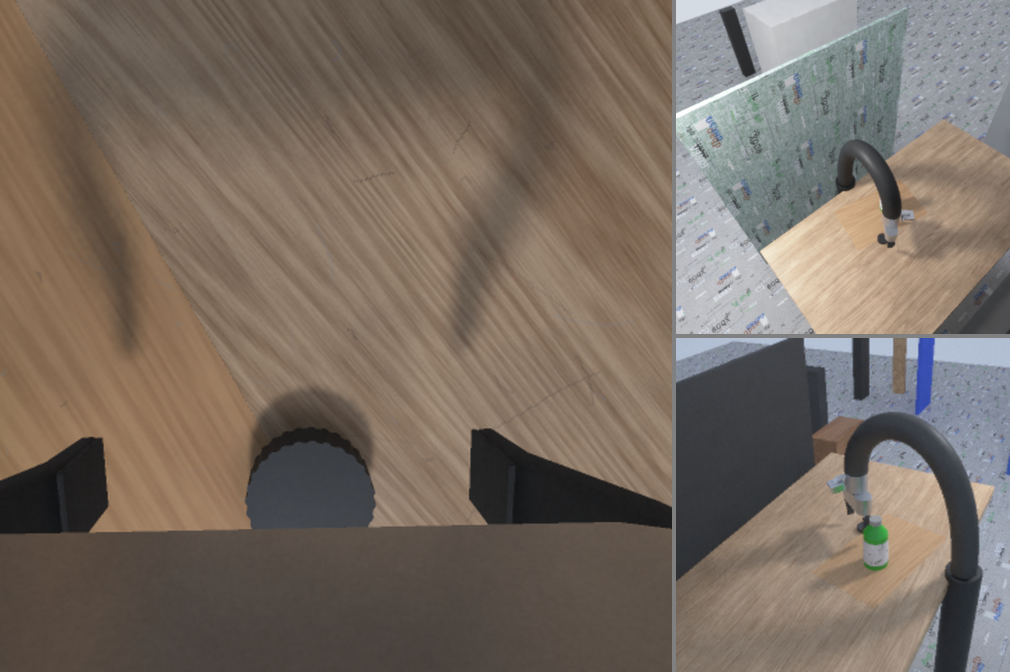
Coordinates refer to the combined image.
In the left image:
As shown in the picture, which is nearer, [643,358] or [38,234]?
[38,234]

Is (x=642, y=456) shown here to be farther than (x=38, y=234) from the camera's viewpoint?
Yes

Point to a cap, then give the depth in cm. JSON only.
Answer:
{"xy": [310, 483], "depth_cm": 15.0}

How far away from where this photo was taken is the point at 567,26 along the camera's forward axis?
148 millimetres

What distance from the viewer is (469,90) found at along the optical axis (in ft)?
0.486

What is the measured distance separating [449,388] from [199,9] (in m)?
0.141

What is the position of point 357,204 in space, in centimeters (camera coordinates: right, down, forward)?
(0.6, -4.1, 15.0)

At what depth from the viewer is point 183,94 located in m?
0.141

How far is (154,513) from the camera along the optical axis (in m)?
0.160

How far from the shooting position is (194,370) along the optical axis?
0.505 feet

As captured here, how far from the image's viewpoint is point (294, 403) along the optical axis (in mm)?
159

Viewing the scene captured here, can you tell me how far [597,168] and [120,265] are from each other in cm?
15.2

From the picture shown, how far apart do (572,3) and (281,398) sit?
14.8 centimetres

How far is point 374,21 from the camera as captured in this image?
0.468ft

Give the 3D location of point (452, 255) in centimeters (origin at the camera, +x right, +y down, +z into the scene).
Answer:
(3.7, -2.6, 15.5)

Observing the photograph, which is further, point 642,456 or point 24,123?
point 642,456

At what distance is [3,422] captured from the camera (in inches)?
5.94

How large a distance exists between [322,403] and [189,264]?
6.3 centimetres
